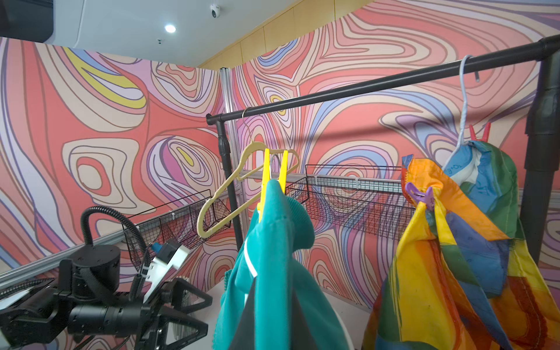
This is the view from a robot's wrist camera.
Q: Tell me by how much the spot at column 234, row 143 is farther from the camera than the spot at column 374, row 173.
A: 37.8 centimetres
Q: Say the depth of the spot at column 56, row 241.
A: 57.5 centimetres
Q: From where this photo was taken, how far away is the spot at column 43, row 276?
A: 54.8 centimetres
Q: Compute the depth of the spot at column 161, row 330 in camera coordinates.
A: 29.4 centimetres
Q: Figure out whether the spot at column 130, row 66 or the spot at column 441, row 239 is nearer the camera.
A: the spot at column 441, row 239
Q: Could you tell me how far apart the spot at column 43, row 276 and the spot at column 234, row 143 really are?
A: 77.4 centimetres
